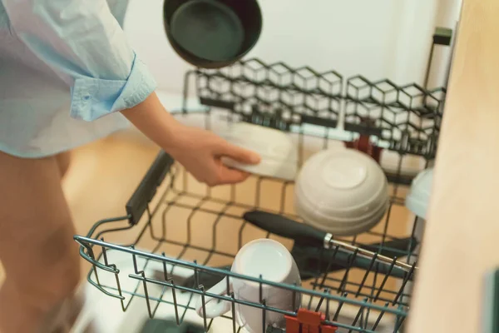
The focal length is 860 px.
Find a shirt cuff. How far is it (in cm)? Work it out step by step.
Location: (111, 93)
Edges: (71, 106), (153, 78)
Apparent span = sqrt((153 - 71)^2 + (106 - 78)^2) = 87 px
Actual span: about 11.5 cm
Distance = focal length * actual span / apparent span = 860 * 11.5 / 87 = 113.7 cm
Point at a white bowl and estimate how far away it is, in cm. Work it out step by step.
Location: (341, 191)
Edges: (295, 186), (388, 197)
Apparent span = sqrt((388 - 295)^2 + (197 - 186)^2) = 94 px
Actual span: about 15.0 cm
Distance = focal length * actual span / apparent span = 860 * 15.0 / 94 = 137.2 cm
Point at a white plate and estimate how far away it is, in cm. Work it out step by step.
Location: (266, 148)
Edges: (224, 130), (297, 167)
Apparent span = sqrt((297 - 224)^2 + (167 - 130)^2) = 82 px
Actual span: about 13.9 cm
Distance = focal length * actual span / apparent span = 860 * 13.9 / 82 = 145.8 cm
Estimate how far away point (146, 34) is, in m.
1.804
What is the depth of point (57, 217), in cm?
134.8
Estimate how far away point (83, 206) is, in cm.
183.4
